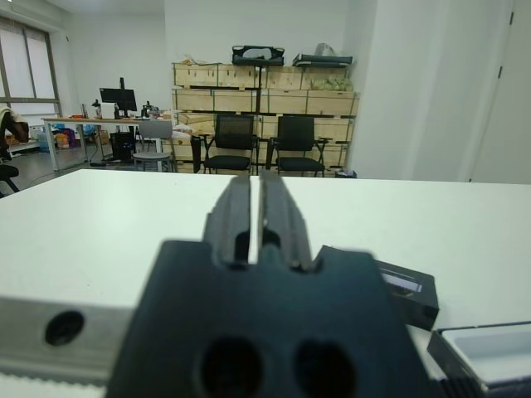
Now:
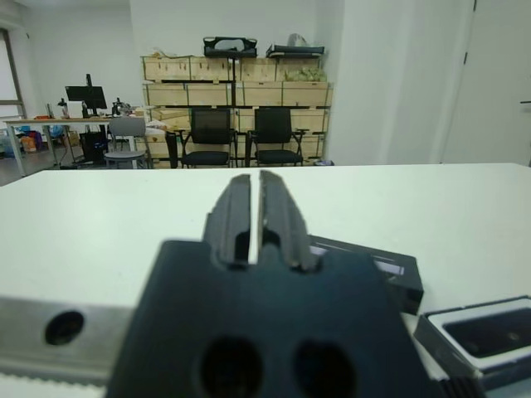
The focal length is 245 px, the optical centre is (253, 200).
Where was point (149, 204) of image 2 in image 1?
[177, 206]
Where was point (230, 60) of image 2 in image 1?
[257, 68]
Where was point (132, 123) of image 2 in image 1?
[159, 126]
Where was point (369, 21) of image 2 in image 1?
[400, 32]
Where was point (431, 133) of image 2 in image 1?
[460, 147]
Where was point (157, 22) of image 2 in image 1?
[189, 30]
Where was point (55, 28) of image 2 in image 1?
[93, 33]
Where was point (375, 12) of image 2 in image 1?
[406, 24]
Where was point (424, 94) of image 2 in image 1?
[454, 108]
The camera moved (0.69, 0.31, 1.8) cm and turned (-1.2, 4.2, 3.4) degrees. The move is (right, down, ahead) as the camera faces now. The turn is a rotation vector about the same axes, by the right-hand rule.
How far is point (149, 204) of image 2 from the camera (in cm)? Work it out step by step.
Match in image 1: (177, 206)
Lens distortion: small
Without the rotation = (177, 206) rotated by (1.2, -4.2, -3.4) degrees = (157, 206)
Parallax in x = 157 - 149 = 8 px, too small to triangulate
Estimated depth ~ 41.7 cm
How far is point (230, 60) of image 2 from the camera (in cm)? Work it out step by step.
Match in image 1: (257, 68)
Lens distortion: small
Without the rotation = (257, 68) rotated by (1.2, -4.2, -3.4) degrees = (231, 61)
Parallax in x = 231 - 230 = 1 px, too small to triangulate
Estimated depth ~ 251.0 cm
